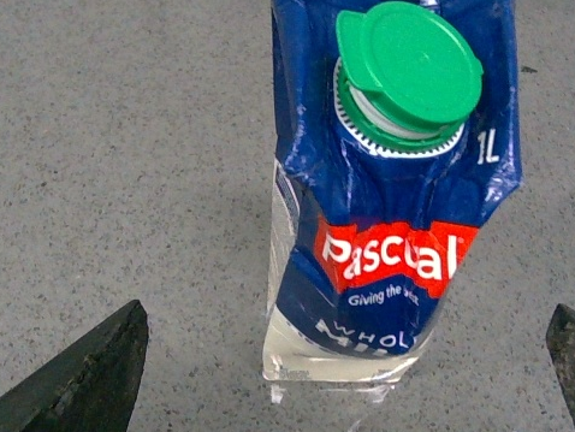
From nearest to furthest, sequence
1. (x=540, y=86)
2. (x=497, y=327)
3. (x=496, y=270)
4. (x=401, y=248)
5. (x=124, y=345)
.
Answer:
(x=124, y=345) → (x=401, y=248) → (x=497, y=327) → (x=496, y=270) → (x=540, y=86)

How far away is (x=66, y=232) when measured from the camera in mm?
304

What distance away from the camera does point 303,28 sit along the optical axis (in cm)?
10.7

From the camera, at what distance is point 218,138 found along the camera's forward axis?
0.350 metres

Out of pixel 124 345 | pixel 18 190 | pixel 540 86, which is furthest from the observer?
pixel 540 86

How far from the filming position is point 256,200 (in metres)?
0.320

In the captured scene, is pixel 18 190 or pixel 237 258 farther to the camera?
pixel 18 190

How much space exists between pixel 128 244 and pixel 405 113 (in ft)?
0.786

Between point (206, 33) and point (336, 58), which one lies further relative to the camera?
point (206, 33)

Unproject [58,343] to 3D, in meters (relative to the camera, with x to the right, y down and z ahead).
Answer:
(-0.126, 0.070, 0.263)

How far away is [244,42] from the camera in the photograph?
0.413 meters

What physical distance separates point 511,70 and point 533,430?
0.697 feet

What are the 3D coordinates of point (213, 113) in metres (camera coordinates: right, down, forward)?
(-0.055, -0.076, 0.364)

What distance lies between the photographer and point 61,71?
1.275 ft

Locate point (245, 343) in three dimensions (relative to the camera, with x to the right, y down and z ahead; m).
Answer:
(-0.023, 0.071, 0.264)

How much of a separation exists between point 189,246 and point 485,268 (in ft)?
0.602

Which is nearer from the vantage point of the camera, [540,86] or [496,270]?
[496,270]

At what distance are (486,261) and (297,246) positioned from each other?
0.208 meters

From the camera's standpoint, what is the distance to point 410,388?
0.252 metres

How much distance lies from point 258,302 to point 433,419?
0.114m

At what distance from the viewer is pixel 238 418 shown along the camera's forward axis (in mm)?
242

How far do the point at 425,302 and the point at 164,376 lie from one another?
0.586ft

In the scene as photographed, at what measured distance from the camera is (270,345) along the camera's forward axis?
0.642 ft
